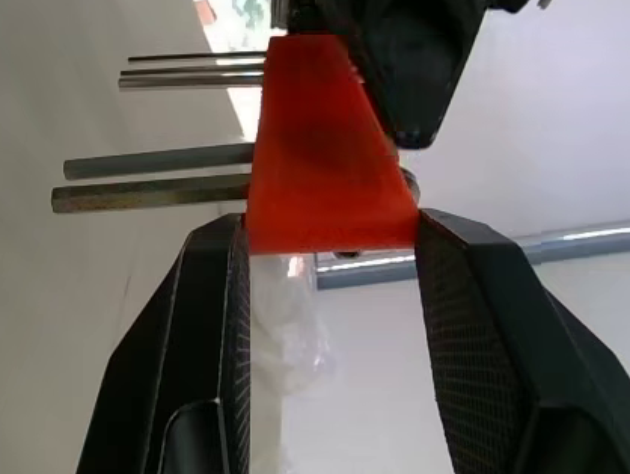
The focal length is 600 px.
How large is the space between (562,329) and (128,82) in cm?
9.5

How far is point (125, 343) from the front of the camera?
0.067m

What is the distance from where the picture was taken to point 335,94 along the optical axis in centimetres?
10.9

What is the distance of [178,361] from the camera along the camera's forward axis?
6.4cm

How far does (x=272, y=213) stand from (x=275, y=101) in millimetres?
26

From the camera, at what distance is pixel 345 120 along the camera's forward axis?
0.342 feet

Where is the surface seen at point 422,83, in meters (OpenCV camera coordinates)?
(0.017, -0.024, 0.095)

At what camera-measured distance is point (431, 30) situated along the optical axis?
8.9 centimetres

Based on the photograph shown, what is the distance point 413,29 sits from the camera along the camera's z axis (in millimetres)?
89

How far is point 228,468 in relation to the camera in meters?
0.065

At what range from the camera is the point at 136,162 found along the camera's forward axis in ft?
0.354

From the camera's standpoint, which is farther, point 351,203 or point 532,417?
point 351,203

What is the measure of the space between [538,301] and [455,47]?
0.134 ft

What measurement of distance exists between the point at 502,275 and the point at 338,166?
3.4 centimetres

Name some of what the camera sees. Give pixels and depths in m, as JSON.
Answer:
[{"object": "hex key holder", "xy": [318, 159], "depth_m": 0.099}]

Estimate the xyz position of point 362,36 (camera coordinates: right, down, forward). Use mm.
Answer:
(7, -30, 89)

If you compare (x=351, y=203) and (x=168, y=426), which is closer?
(x=168, y=426)

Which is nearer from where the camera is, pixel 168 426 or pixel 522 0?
pixel 168 426
